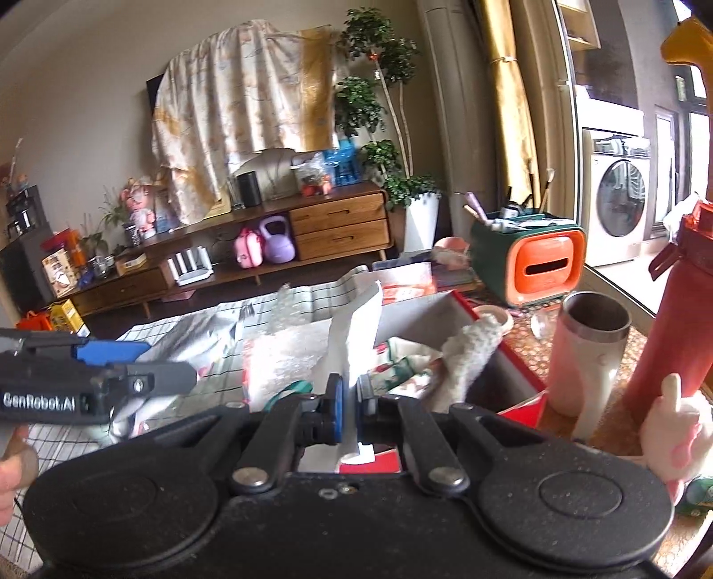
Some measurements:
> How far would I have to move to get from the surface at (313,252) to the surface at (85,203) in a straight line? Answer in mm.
About 1721 mm
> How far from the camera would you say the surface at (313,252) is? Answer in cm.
About 172.0 cm
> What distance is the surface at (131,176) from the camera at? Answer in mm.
About 1674 mm
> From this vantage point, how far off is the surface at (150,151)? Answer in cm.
About 162.1 cm
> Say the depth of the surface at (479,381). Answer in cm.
About 30.9 cm
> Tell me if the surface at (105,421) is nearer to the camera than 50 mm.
No
